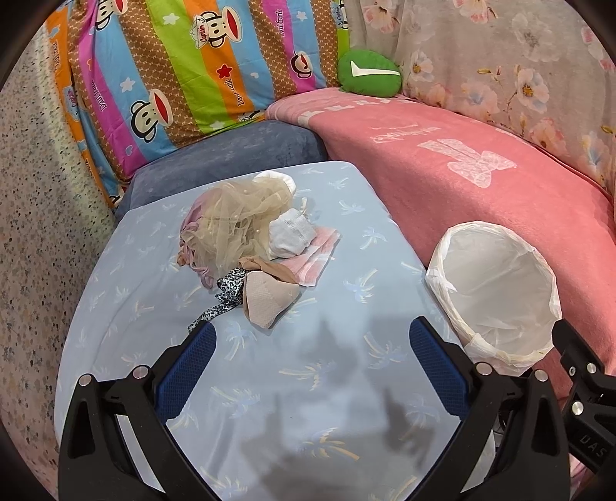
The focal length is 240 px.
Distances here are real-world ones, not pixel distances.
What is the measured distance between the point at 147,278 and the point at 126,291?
54 mm

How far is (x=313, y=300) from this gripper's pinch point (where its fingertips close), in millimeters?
160

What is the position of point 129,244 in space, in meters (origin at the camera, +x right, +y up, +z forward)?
(-0.420, 0.017, 0.422)

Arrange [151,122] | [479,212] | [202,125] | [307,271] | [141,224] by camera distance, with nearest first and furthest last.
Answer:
[307,271], [479,212], [141,224], [151,122], [202,125]

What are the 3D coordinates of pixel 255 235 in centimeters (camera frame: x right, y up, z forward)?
(-8.1, 2.3, 32.3)

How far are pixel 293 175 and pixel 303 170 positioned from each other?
0.034 metres

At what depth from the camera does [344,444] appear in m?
0.168

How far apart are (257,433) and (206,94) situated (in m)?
1.084

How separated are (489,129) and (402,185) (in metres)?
0.600

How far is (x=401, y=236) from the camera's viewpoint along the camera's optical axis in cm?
35.6

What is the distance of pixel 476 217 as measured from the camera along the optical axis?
36.9 cm

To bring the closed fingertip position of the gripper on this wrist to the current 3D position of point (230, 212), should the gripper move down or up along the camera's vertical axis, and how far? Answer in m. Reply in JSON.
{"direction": "up", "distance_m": 0.085}

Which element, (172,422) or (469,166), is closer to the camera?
(172,422)

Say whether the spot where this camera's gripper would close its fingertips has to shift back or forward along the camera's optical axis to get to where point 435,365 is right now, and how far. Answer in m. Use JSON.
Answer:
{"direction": "back", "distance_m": 0.050}

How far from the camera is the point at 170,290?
1.050ft

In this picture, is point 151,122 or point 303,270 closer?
point 303,270

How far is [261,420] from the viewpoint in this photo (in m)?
0.190

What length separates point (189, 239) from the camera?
0.282 m

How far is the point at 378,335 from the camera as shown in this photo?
247 millimetres

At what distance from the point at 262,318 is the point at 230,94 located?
0.989 m

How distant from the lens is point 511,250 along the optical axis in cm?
31.3

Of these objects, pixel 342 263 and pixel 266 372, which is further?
pixel 342 263

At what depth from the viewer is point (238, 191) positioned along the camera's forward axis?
0.289 m

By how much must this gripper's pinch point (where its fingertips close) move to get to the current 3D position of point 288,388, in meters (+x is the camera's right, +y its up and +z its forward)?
(-0.026, -0.106, 0.084)

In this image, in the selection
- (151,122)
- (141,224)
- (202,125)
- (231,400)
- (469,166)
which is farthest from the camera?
(202,125)

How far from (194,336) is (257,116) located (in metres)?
1.160

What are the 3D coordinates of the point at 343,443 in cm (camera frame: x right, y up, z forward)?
(2.8, -18.2, 16.9)
